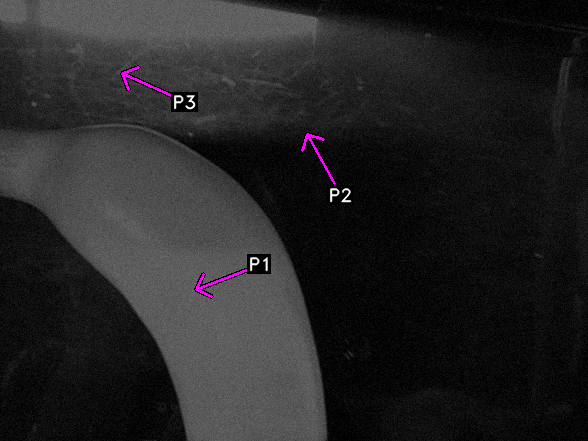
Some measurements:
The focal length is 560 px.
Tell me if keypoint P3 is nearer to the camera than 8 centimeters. No.
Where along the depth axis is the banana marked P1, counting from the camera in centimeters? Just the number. 11.1
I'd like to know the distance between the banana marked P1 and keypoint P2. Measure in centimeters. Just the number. 7.4
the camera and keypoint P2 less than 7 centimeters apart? No.
